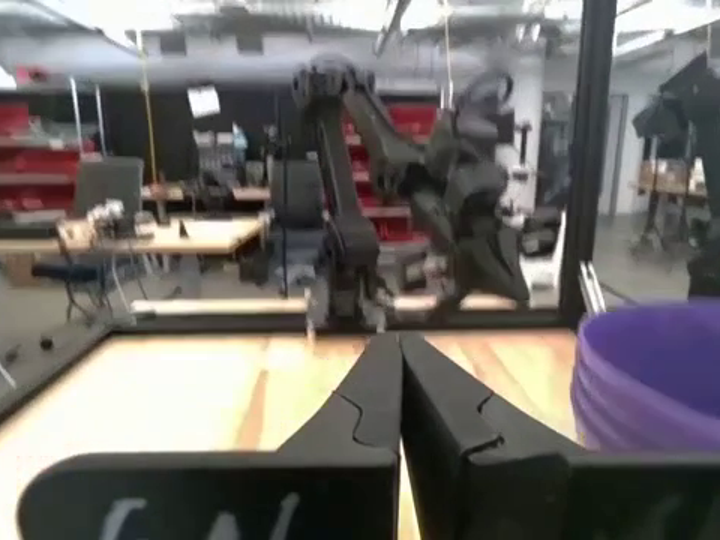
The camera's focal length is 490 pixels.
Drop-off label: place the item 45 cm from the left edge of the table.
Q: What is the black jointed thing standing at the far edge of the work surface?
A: A robot arm.
Q: what depth is the spot located at (705, 374) at
I need it in feet. Leave out the unit.
A: 0.5
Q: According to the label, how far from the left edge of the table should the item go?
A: It should go 45 cm from the left edge.
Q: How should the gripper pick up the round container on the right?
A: Pinch its rim gently.
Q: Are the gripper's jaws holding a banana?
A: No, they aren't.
Q: How far into the scene is the spot at pixel (258, 200), counting from the camera (feet)? Leave out the unit.
A: 12.5
Q: How long would a straight line from the spot at pixel (515, 33) to the spot located at (705, 374) be (feet)? Leave out the unit.
A: 16.2
Q: How far from the spot at pixel (159, 185) is the spot at pixel (62, 264) (feet)? Leave out the unit.
A: 4.9
